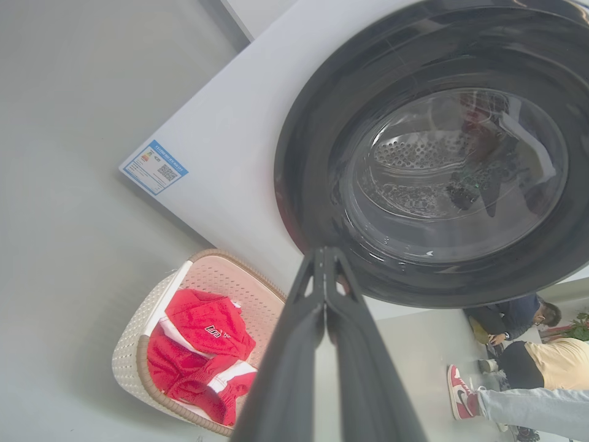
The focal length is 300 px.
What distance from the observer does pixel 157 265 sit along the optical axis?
0.58 m

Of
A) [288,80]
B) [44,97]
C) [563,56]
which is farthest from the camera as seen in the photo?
[44,97]

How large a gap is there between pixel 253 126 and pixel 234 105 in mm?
34

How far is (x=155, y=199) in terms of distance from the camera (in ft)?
1.95

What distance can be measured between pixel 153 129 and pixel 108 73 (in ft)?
0.43

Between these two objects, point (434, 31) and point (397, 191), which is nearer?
point (434, 31)

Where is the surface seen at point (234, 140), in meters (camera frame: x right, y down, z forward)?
(-0.084, -0.114, 0.448)

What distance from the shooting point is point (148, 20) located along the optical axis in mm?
798

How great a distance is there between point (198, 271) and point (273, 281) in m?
0.22

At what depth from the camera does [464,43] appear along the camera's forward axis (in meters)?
0.28

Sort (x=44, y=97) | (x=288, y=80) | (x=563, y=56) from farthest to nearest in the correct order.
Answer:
(x=44, y=97)
(x=288, y=80)
(x=563, y=56)

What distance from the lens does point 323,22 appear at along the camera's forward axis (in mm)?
313

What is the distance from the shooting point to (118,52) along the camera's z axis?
69.2cm

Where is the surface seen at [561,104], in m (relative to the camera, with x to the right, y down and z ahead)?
(0.285, -0.126, 0.290)

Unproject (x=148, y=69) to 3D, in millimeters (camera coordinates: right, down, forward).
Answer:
(-335, -350, 741)

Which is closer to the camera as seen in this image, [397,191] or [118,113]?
[397,191]

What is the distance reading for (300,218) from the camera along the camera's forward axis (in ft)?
1.55

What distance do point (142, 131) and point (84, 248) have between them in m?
0.28

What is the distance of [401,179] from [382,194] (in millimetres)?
40

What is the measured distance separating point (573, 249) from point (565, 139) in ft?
0.57

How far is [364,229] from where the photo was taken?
499 millimetres

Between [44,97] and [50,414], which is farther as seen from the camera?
[44,97]

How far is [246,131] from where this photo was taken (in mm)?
431
